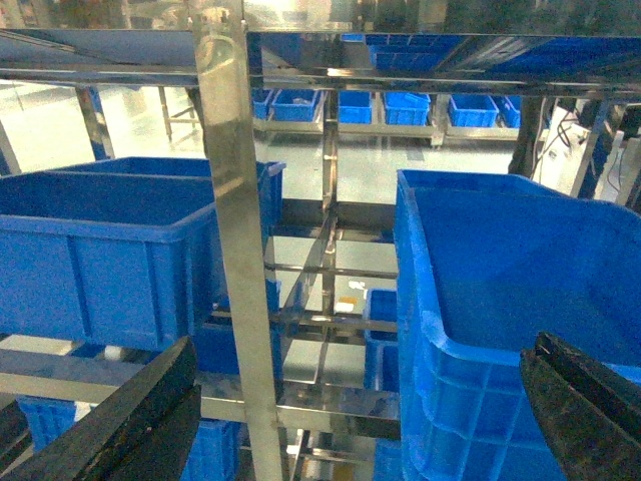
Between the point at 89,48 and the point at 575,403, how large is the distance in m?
0.51

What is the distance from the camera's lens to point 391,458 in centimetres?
70.1

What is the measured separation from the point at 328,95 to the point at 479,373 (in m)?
0.84

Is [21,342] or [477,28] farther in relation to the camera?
[21,342]

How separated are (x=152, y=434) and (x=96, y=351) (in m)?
0.55

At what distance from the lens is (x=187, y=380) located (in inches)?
3.71

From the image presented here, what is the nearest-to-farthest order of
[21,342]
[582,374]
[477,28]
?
[582,374] → [477,28] → [21,342]

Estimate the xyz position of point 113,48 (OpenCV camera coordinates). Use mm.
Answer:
(-224, -211, 419)

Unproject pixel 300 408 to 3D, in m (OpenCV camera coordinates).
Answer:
(-0.032, 0.176, 0.453)

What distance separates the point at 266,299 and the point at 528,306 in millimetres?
449

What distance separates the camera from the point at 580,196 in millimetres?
1013

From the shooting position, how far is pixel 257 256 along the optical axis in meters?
0.35

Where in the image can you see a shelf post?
(225,200)

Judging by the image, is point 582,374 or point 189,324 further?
point 189,324

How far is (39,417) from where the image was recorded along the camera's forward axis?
75.9 centimetres

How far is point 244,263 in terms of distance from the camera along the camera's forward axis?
1.171ft

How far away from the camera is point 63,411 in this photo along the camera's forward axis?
0.74 metres

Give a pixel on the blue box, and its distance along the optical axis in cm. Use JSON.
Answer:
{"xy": [481, 302], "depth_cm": 63.9}

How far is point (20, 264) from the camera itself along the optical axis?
0.49 meters
